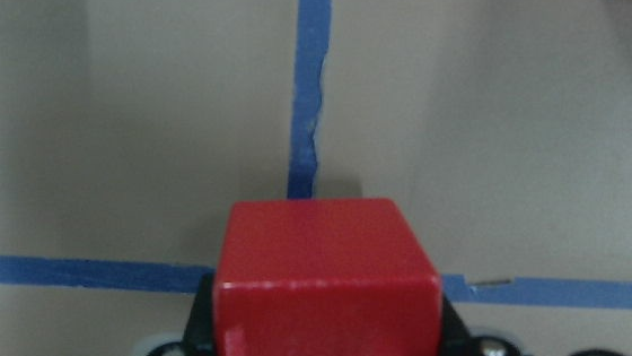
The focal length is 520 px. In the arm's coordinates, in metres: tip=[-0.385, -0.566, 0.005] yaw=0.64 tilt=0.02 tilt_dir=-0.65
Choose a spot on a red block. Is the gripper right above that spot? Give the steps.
Red block: at (327, 288)
Going straight down, the gripper lands at: (314, 300)
Offset right in the picture ≈ 0.001 m
Offset up in the picture ≈ 0.024 m
Picture right, in the arm's axes = (cos(yaw), sin(yaw)) = (cos(0.64), sin(0.64)) = (0.802, 0.597)
Picture up, in the arm's axes = (-sin(yaw), cos(yaw)) = (-0.597, 0.802)
Move = offset right × picture right + offset up × picture up = 0.001 × (0.802, 0.597) + 0.024 × (-0.597, 0.802) = (-0.014, 0.020) m
Goal = tip + move = (-0.385, -0.566) + (-0.014, 0.020) = (-0.399, -0.546) m
Distance to move = √((-0.014)² + 0.020²) = 0.024 m
Lined up (within 0.02 m)? 0.024 ≥ 0.02, so no
